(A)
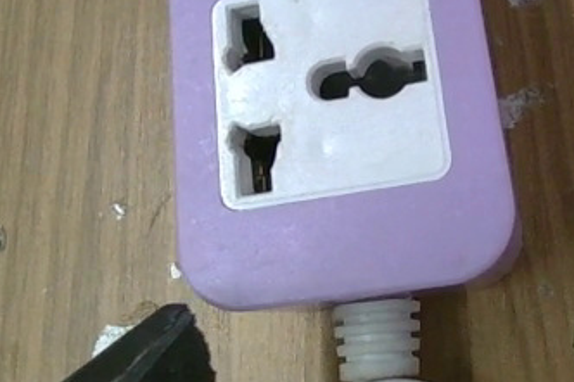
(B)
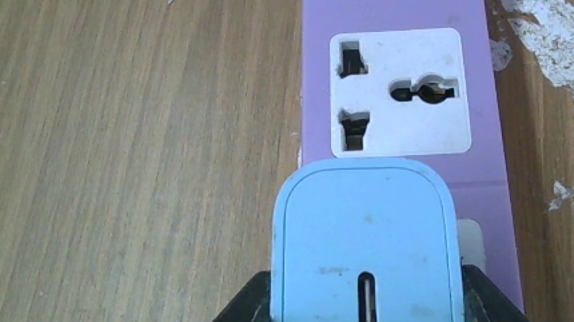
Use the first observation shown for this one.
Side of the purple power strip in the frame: right.
